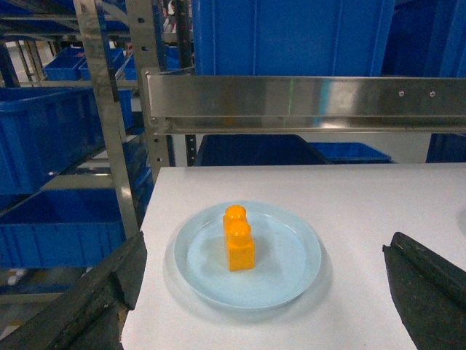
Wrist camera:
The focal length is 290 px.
[request] If the gripper fingers can only open to 2 centimetres, is the glossy orange-yellow plastic brick near 238,238 too wide to fit between them?
(A) No
(B) Yes
[reply] (B)
[request] So to get the glossy orange-yellow plastic brick near 238,238 to the blue bin near 83,238, are we moving it closer to the camera or farther from the camera?
(A) farther
(B) closer
[reply] (A)
[request] The blue bin near 83,238: which way does the glossy orange-yellow plastic brick near 238,238 have to move to get there, right or left?
(A) right
(B) left
[reply] (B)
